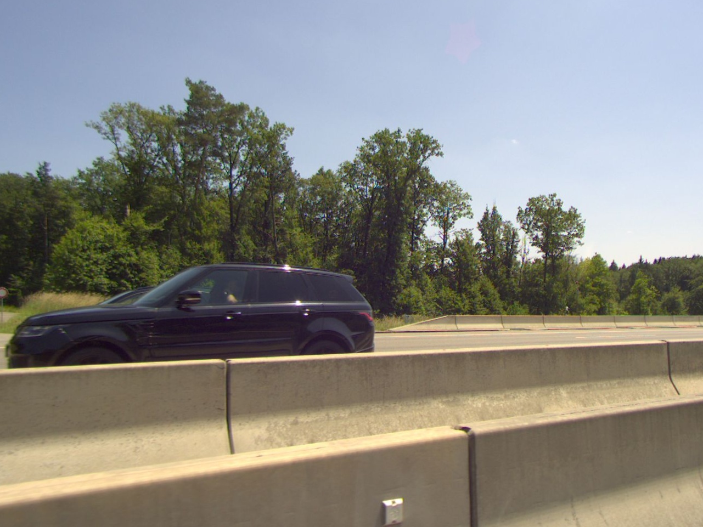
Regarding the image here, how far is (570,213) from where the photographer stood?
75791mm

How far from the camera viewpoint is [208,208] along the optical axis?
4842 cm

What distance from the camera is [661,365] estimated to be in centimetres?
712

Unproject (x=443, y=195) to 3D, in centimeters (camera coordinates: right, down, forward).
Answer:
(1220, -871, 7211)

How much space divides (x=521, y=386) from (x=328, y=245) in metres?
65.3

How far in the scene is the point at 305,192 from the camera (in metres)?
66.3

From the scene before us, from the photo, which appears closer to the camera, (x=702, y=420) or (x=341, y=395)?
(x=702, y=420)

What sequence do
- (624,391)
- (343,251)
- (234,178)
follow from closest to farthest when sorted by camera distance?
(624,391) < (234,178) < (343,251)

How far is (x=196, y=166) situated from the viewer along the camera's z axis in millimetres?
52536

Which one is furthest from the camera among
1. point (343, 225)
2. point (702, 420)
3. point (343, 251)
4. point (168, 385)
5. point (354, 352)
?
point (343, 225)

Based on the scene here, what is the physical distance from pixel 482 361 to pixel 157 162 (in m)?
48.8

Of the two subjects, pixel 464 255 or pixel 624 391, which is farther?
pixel 464 255

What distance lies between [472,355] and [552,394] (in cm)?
119

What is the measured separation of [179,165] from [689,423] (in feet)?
193

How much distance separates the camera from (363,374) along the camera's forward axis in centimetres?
492

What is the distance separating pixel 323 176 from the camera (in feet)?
222

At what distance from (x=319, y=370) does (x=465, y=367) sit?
1683mm

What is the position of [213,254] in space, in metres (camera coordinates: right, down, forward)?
(-11.91, -0.75, 47.15)

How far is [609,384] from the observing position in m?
6.50

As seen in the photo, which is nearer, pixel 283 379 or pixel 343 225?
pixel 283 379

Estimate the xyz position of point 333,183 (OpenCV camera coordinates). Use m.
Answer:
(-2.26, -10.02, 71.29)

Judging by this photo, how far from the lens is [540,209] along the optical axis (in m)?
77.9

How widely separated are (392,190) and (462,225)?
13754mm
